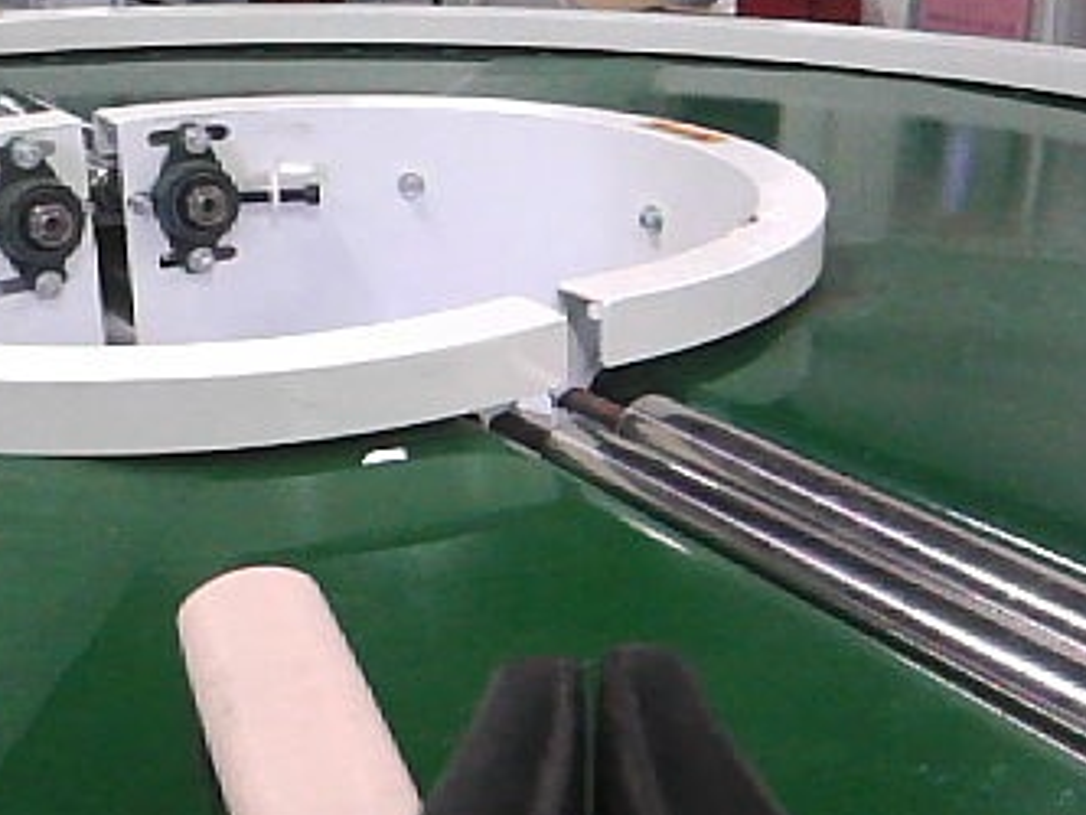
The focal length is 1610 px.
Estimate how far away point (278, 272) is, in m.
1.186
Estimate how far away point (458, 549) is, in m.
0.578
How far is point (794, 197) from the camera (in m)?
0.916
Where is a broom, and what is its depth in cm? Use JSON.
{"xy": [295, 744], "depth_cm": 35.8}
